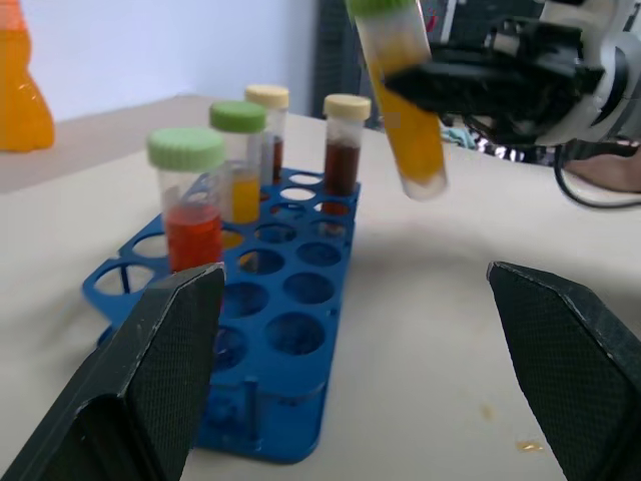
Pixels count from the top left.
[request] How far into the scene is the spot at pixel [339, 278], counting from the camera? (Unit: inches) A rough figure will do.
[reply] 9
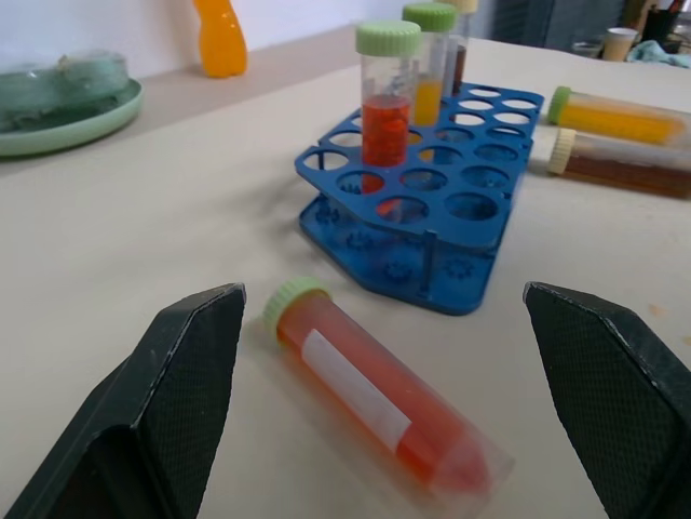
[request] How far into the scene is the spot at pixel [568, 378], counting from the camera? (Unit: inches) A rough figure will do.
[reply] 3
